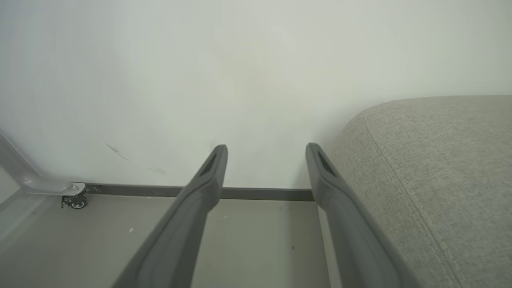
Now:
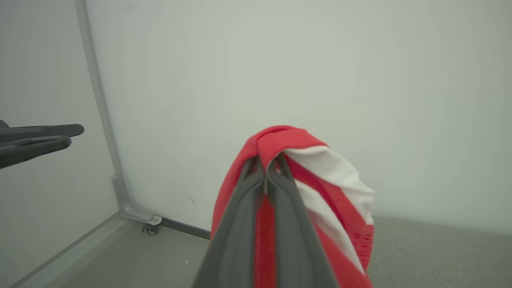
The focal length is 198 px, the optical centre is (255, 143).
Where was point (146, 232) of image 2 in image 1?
[68, 206]
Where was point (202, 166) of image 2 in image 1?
[102, 89]
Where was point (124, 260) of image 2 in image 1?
[44, 249]
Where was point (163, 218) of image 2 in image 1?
[87, 184]
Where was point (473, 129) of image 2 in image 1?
out of view
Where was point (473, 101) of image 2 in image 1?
out of view
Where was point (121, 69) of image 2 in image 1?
out of view
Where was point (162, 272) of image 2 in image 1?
[98, 251]
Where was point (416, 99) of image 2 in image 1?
out of view
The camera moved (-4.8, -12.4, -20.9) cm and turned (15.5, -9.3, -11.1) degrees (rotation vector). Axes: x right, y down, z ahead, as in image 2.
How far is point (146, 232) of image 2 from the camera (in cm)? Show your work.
Same point in image 1: (68, 206)
Lens distortion: too large to triangulate
Depth by eye ≈ 80.8 cm
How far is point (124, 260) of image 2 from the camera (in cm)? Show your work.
Same point in image 1: (44, 249)
Lens distortion: too large to triangulate
Depth by eye ≈ 68.6 cm
